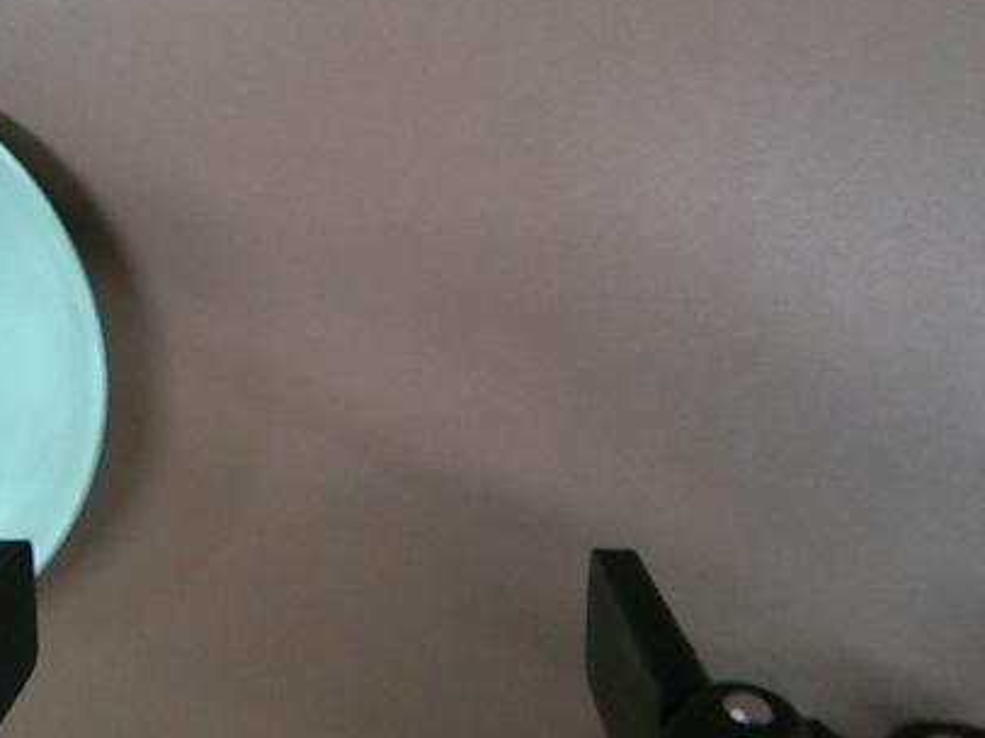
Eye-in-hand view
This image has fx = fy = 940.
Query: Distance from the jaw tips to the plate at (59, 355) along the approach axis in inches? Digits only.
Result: 5.5
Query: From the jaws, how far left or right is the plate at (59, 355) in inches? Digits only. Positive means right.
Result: -3.6
